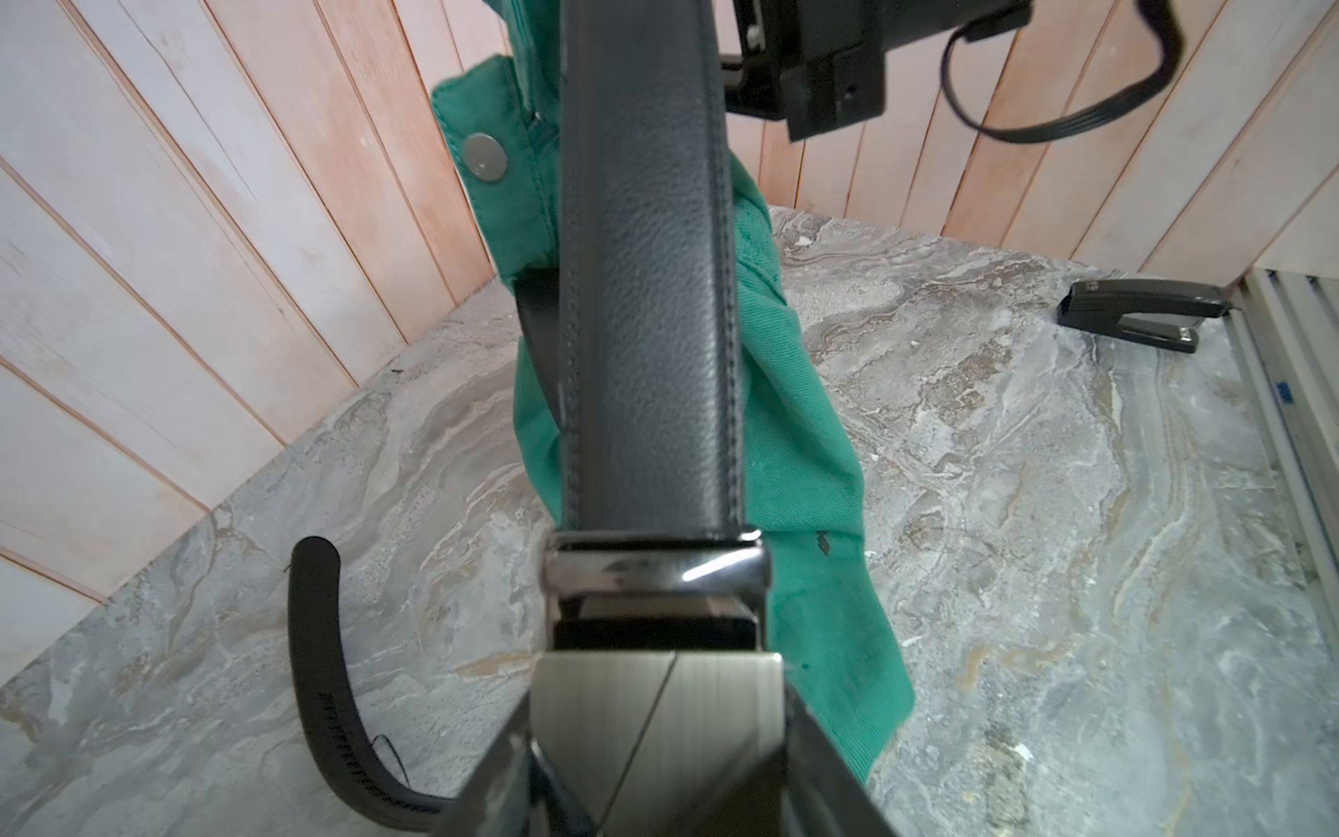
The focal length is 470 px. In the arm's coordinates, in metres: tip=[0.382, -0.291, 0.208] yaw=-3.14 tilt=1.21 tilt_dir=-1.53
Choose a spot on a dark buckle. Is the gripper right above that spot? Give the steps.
Dark buckle: pixel (655, 696)
Going straight down, the gripper lands at: (692, 807)
Error right in the picture ≈ 0.003 m
Error up in the picture ≈ -0.009 m (as if seen from straight overhead; perspective puts the point's pixel above the landing spot)
Picture right, in the arm's axes = (cos(yaw), sin(yaw)) = (cos(-3.14), sin(-3.14)) = (-1.000, -0.002)
Picture up, in the arm's axes = (-sin(yaw), cos(yaw)) = (0.002, -1.000)
Move = error right · picture right + error up · picture up = 0.003 · (-1.000, -0.002) + (-0.009) · (0.002, -1.000) = (-0.003, 0.009) m
Target = tip + move = (0.382, -0.291) + (-0.003, 0.009) = (0.379, -0.282) m
Length of the move = √((-0.003)² + 0.009²) = 0.009 m
Lined up (within 0.02 m)? 0.009 < 0.02, so yes
